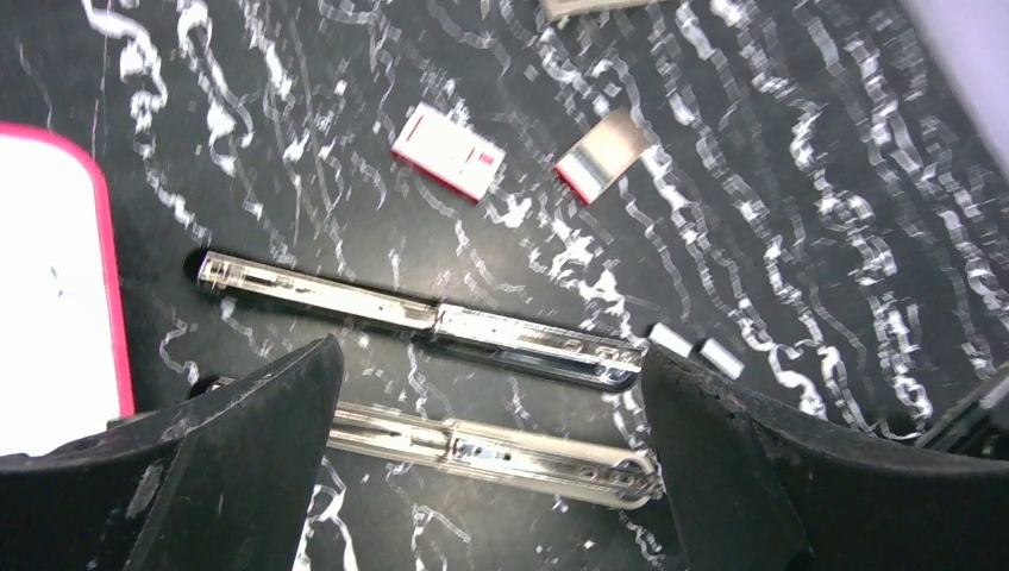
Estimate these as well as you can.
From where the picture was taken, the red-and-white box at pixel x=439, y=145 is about 34.9 centimetres away.
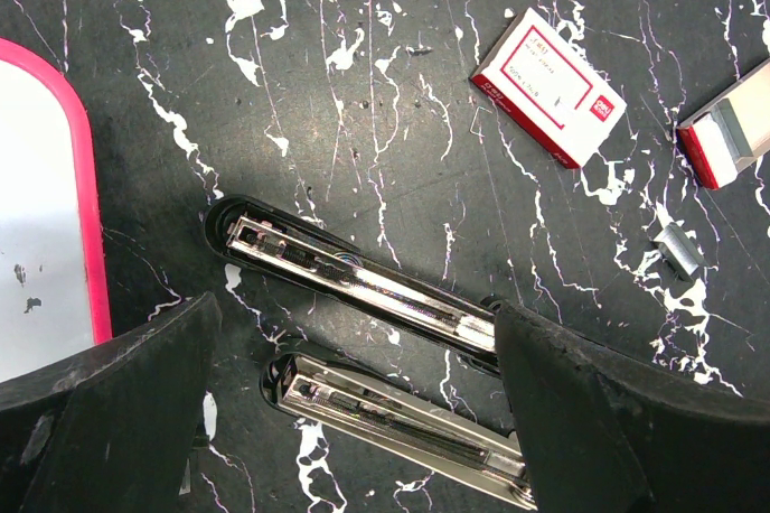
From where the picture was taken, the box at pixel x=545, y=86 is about 22.3 centimetres away.
